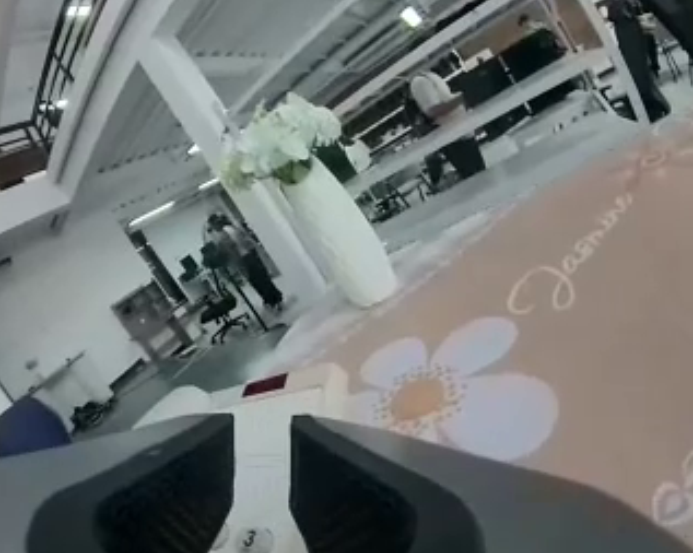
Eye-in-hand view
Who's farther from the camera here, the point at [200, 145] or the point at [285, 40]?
the point at [285, 40]
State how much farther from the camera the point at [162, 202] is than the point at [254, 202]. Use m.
3.02 metres
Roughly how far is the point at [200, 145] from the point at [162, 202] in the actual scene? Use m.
3.85 metres
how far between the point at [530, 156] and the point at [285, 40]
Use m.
3.15 metres
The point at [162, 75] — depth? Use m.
1.72 metres
